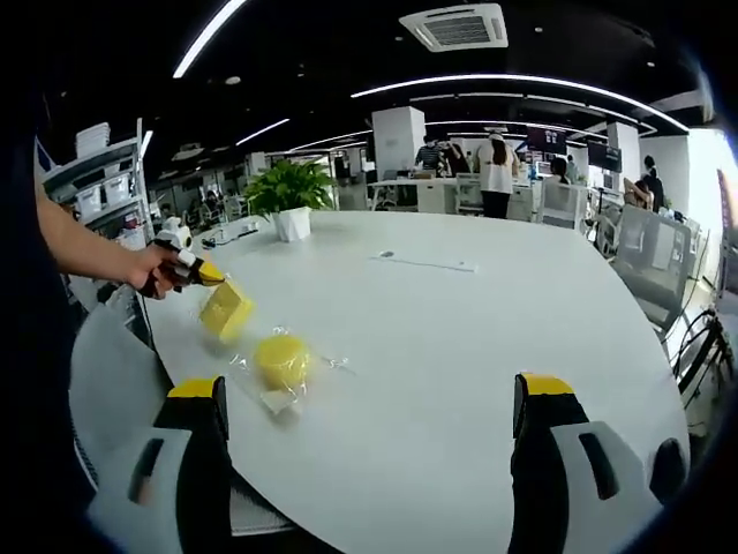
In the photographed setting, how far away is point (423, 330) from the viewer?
0.368 m

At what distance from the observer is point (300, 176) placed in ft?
2.698

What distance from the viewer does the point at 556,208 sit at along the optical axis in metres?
1.863

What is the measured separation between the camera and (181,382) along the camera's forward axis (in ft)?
0.892

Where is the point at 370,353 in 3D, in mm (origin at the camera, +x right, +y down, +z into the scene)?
(0, 117, 334)

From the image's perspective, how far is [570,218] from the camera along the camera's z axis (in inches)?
70.03

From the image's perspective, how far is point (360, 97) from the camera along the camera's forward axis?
13.415 feet

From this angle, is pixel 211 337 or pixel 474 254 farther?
pixel 474 254

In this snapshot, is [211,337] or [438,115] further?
[438,115]

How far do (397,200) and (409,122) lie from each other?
2.244 m

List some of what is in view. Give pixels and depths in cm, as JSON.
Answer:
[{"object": "round yellow block", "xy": [280, 359], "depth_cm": 27.6}, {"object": "white desk", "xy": [461, 346], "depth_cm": 32.2}, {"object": "potted plant", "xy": [288, 196], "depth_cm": 83.2}, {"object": "square yellow block", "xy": [224, 309], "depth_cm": 34.6}]

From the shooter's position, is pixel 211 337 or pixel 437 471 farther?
pixel 211 337

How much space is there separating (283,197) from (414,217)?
0.587 metres

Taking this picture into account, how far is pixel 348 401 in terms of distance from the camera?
0.852 ft

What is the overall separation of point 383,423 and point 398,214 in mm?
1066

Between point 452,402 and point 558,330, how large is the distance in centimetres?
23.1

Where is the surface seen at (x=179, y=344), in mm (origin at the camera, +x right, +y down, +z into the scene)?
(-386, 146, 361)

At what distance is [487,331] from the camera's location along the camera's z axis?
0.340m
